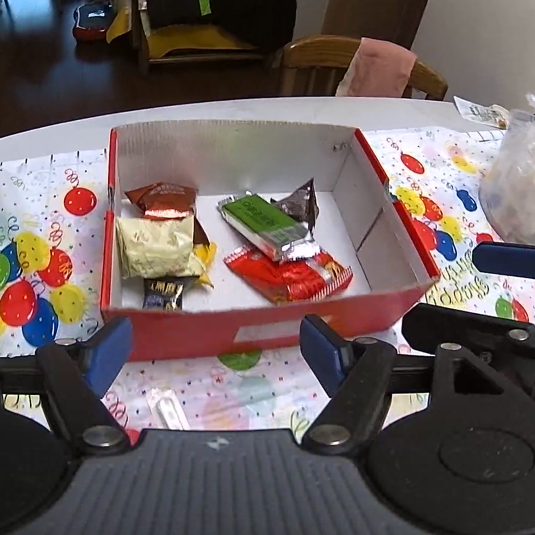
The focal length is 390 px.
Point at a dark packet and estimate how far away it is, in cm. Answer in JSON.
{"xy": [299, 205], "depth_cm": 42.5}
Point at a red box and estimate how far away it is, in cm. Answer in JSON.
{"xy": [365, 228], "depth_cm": 42.0}
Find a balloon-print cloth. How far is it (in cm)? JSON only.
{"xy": [32, 217], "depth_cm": 43.1}
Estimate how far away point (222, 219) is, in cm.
45.6
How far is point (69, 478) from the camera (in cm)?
4.9
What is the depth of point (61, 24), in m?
2.539
